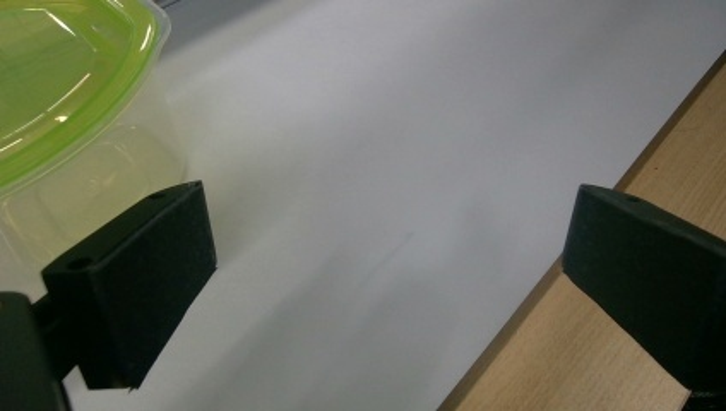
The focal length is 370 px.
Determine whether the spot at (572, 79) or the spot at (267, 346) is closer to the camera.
spot at (267, 346)
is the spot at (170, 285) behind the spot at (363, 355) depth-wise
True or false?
false
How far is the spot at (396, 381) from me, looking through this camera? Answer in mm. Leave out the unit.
117
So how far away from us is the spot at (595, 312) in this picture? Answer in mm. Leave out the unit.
141
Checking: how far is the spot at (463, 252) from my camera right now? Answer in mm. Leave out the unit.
140
